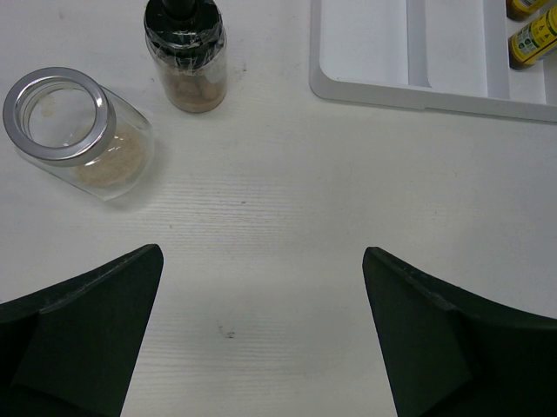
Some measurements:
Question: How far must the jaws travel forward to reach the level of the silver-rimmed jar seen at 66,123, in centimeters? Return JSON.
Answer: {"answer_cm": 11.2}

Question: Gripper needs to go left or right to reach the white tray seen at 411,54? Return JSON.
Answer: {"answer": "right"}

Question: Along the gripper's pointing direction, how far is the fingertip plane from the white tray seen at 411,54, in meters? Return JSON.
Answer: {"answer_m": 0.308}

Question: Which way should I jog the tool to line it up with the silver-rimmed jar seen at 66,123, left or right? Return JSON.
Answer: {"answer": "left"}

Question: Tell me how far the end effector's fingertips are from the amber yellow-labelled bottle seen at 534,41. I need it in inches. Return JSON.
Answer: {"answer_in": 16.6}

